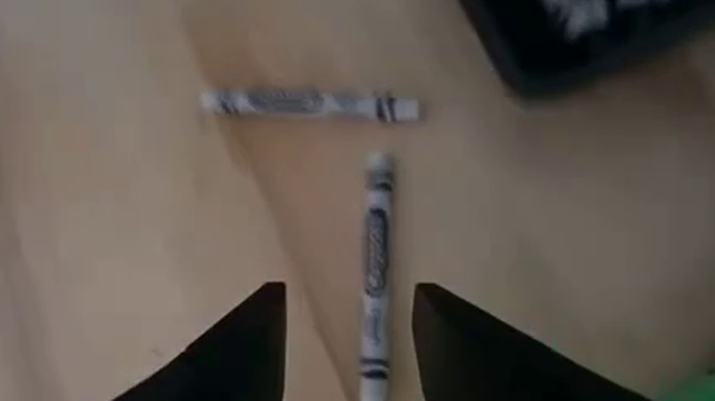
Tool tip moves 70 mm along its heading. Still short of the black tray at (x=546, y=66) afterwards? Answer: no
How far off is the white crayon at (x=262, y=101) from the hand's fingertips, in mm? Number only. Answer: 113
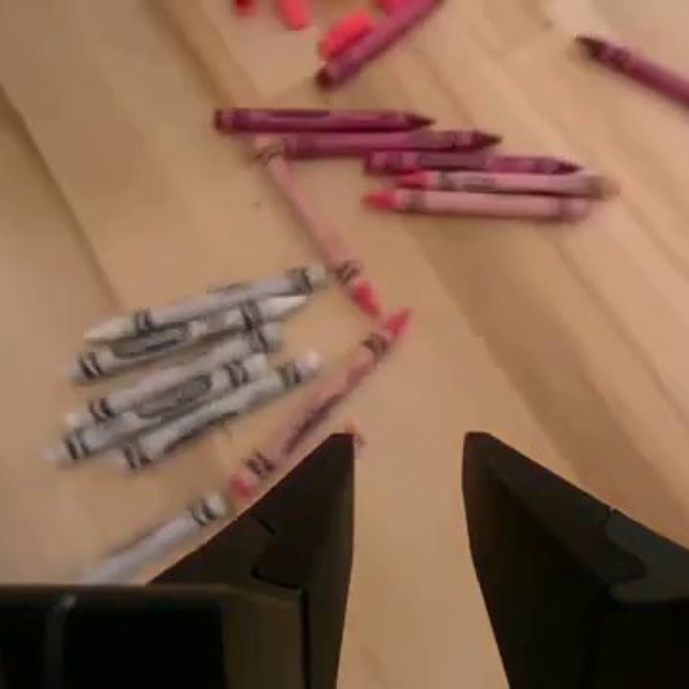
Tool tip moves 300 mm along its heading. Still short of the pink crayon at (x=395, y=200) afterwards? Answer: no
How far off is the pink-red crayon at (x=638, y=67) from the hand's fingertips, in mm? Number only. Answer: 248
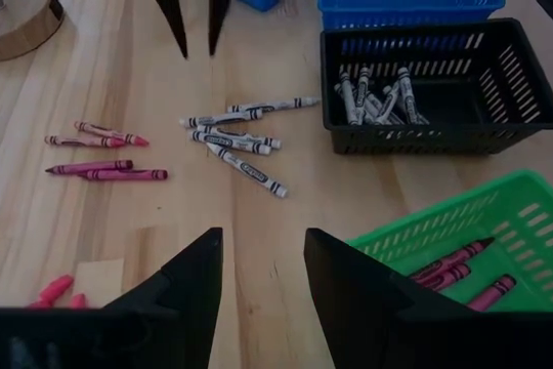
Tool tip moves 400 mm along its heading. Still short of the silvery grey crayon at (x=253, y=173) afterwards? Answer: no
How far off is the maroon crayon at (x=504, y=285) from the hand's fingertips, in mm? Number only. Answer: 200
